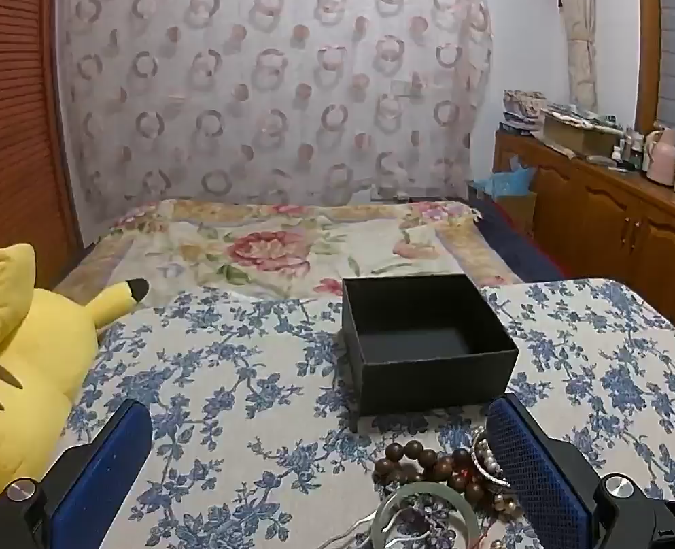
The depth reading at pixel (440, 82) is 6.7 feet.
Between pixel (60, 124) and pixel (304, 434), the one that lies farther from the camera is pixel (60, 124).
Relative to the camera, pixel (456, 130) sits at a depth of 7.2 feet.
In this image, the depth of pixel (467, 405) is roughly 1.1 feet.
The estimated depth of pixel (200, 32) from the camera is 5.8 feet.
